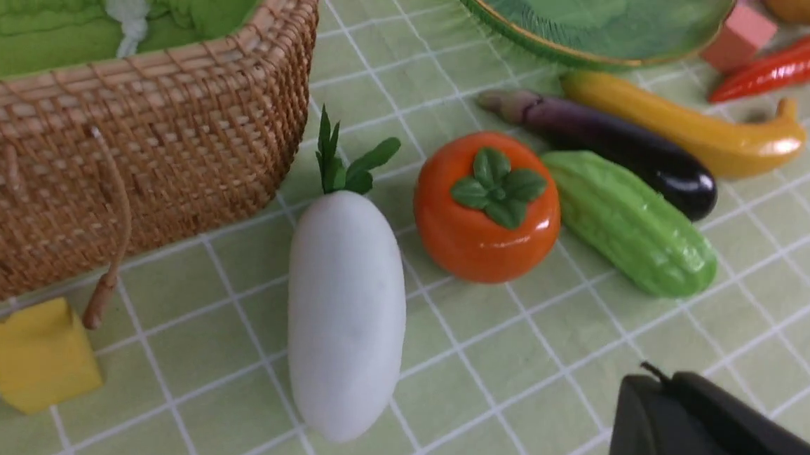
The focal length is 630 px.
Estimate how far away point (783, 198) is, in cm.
47.1
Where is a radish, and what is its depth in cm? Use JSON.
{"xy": [346, 272], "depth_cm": 30.0}
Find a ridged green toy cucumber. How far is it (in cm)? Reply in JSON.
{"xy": [621, 216], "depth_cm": 37.0}
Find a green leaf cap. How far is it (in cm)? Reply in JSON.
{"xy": [498, 191], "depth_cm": 33.9}
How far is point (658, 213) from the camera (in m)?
0.367
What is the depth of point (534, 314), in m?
0.378
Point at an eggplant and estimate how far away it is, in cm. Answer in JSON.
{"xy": [580, 128], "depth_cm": 40.9}
